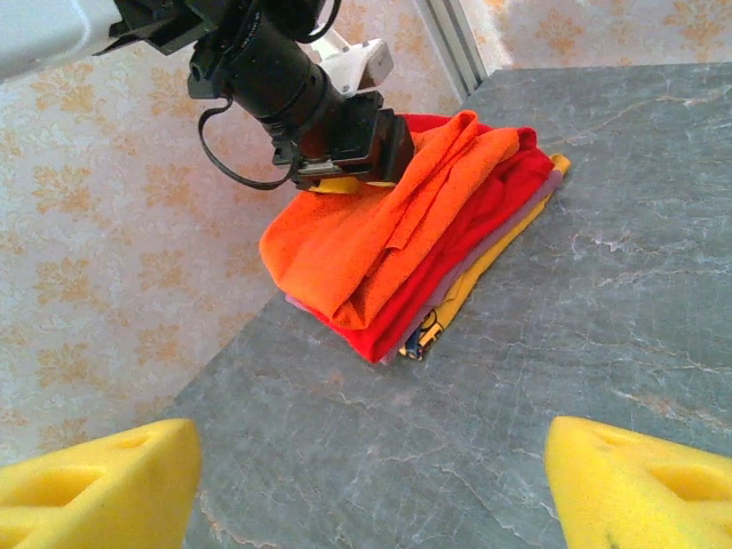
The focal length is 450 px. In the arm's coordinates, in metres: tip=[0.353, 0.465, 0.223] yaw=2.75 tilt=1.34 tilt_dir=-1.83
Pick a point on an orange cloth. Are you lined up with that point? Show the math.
Orange cloth: pixel (339, 252)
Going straight down, the gripper lands: below the picture
Error right in the picture ≈ -0.081 m
Error up in the picture ≈ 0.211 m
Picture right, in the arm's axes = (cos(yaw), sin(yaw)) = (cos(2.75), sin(2.75)) = (-0.924, 0.382)
Picture up, in the arm's axes = (-sin(yaw), cos(yaw)) = (-0.382, -0.924)
Move = error right × picture right + error up × picture up = -0.081 × (-0.924, 0.382) + 0.211 × (-0.382, -0.924) = (-0.006, -0.226) m
Target = tip + move = (0.353, 0.465) + (-0.006, -0.226) = (0.347, 0.239) m
Length of the move = √((-0.006)² + (-0.226)²) = 0.226 m
Lined up (within 0.02 m)? 0.226 ≥ 0.02, so no
